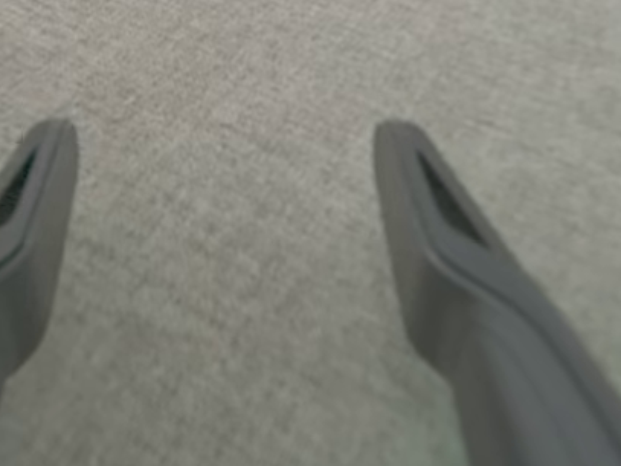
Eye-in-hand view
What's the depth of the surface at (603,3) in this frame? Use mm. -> 163 mm
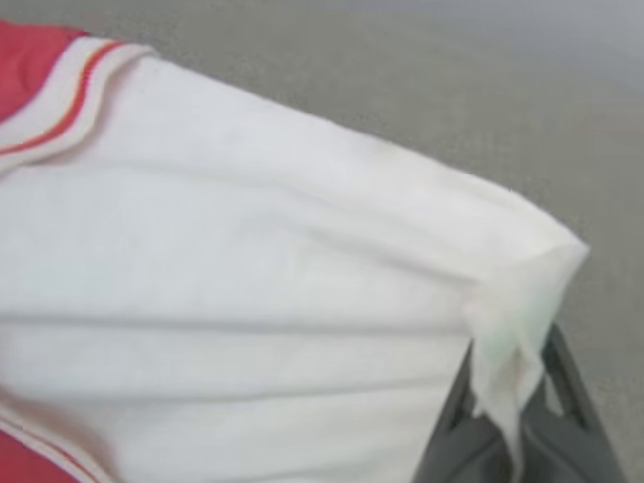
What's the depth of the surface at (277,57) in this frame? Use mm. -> 362 mm
